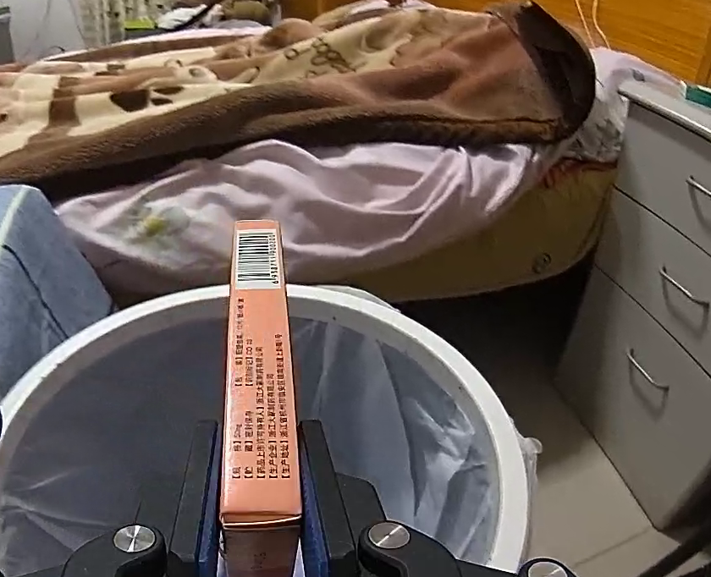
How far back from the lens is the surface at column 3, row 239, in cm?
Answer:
35.0
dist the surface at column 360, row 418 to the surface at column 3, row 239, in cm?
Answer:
31.2
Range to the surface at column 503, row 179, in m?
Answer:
0.663
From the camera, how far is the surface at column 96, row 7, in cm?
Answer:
208.8
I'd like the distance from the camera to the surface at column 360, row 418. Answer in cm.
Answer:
29.5
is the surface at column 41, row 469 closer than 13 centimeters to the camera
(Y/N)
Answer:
N
